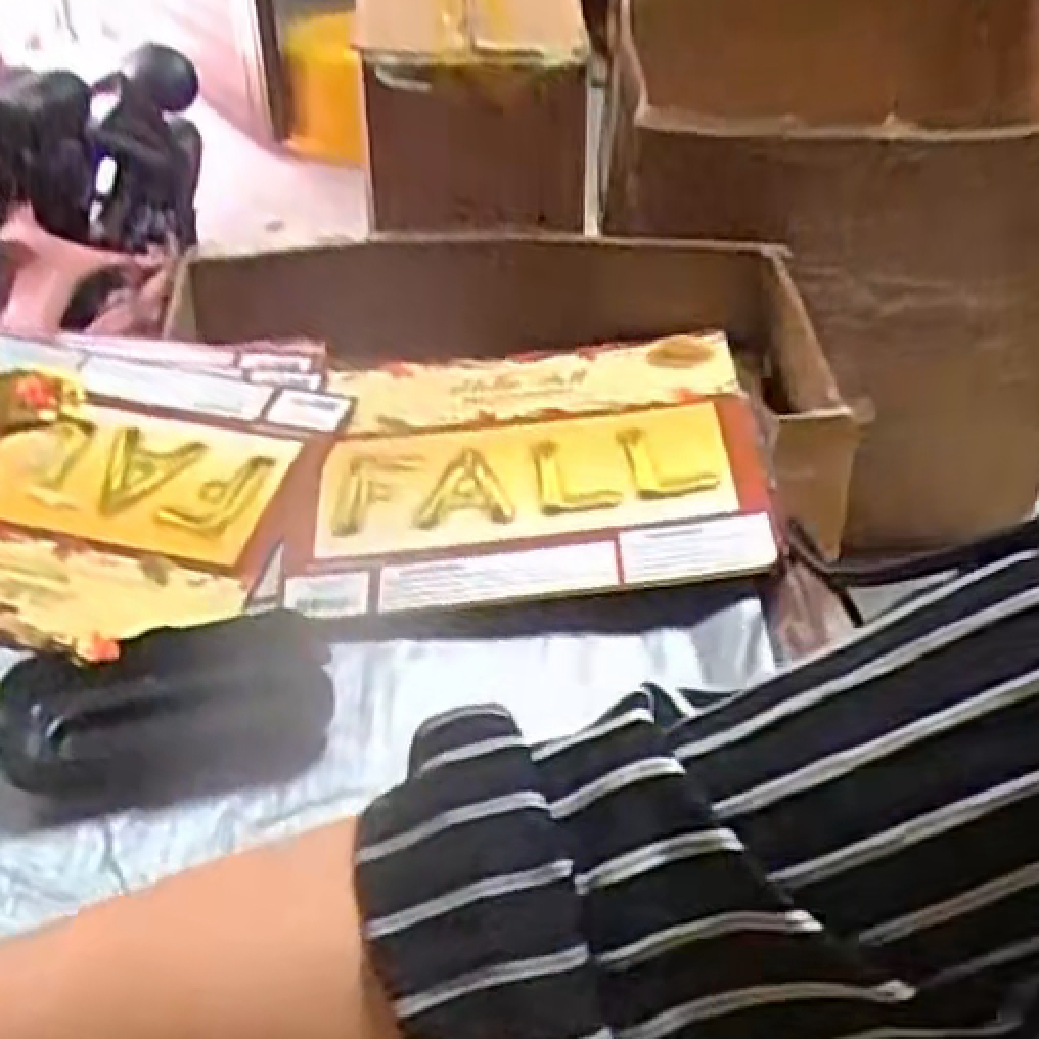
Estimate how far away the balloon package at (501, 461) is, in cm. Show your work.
Edge pixels: (289, 542), (769, 496)
Physical size ≈ 20.1 cm
Size in pixels = √((769 - 289)² + (542 - 496)²) = 482 px
Focal length ≈ 1250 px
Depth = focal length × physical size / size in pixels = 1250 × 20.1 / 482 = 52.1 cm
